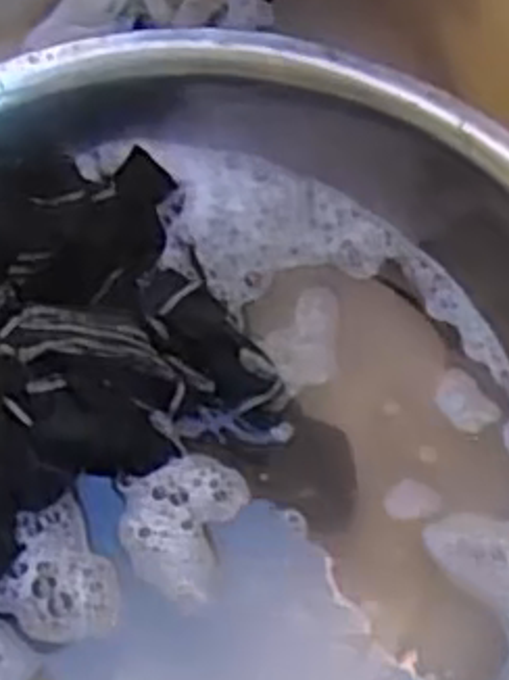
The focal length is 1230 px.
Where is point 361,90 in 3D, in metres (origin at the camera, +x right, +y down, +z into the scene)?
(0.052, -0.121, 0.595)

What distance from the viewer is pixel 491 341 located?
0.60 meters

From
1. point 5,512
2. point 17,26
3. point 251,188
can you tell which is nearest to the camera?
point 5,512

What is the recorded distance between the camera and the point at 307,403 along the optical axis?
0.58 metres

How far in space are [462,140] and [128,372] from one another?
0.613 feet

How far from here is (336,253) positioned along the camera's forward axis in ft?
2.05

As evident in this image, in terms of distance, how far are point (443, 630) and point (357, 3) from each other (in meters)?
0.35

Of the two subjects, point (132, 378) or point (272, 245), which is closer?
point (132, 378)

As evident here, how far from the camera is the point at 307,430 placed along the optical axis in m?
0.58

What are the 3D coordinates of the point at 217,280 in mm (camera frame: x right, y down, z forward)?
(-18, -30, 614)

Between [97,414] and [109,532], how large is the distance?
5.3 centimetres

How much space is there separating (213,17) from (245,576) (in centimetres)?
32.5

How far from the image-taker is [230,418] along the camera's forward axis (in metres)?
0.57

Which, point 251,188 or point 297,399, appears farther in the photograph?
point 251,188

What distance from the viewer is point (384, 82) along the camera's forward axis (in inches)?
23.11

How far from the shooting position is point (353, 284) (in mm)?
614

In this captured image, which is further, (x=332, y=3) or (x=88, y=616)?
(x=332, y=3)

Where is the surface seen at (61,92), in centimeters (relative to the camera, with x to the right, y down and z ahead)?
(-9.8, -12.6, 61.6)

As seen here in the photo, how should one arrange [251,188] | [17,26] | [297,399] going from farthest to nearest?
[17,26] → [251,188] → [297,399]

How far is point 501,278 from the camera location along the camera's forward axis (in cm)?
62.5

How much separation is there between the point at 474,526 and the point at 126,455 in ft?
0.52

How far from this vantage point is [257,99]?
645 millimetres

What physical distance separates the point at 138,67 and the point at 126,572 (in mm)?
250
